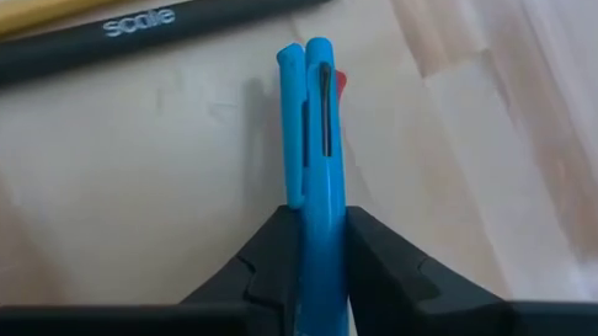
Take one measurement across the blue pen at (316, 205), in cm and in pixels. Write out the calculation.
Real span ~ 1.4 cm
Opposite edges: (290, 206), (345, 204)
Span in pixels = sqrt((345 - 290)**2 + (206 - 204)**2) = 55 px
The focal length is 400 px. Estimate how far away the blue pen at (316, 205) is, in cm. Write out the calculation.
Distance = focal length * real span / span in pixels = 400 * 1.4 / 55 = 10.2 cm
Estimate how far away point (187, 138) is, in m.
0.114
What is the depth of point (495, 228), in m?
0.159
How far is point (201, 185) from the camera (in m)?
0.114
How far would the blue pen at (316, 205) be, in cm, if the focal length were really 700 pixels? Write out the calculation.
Distance = focal length * real span / span in pixels = 700 * 1.4 / 55 = 17.8 cm
